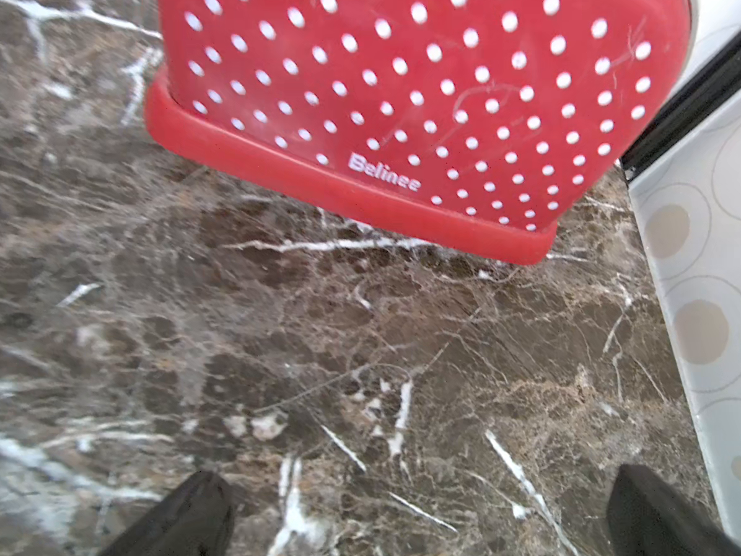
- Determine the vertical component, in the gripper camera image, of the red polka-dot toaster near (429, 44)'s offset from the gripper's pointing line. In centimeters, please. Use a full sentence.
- In the tool frame, the up-or-down offset from the tool line to the red polka-dot toaster near (429, 44) is 8.2 cm up.
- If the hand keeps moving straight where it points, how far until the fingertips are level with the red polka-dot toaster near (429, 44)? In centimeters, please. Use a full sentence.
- The red polka-dot toaster near (429, 44) lies ahead of the gripper tips, along the gripper axis, by 14.1 cm.
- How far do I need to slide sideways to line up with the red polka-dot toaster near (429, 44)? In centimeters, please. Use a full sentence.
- Taken left-right from the claw, the red polka-dot toaster near (429, 44) is located 0.2 cm to the right.
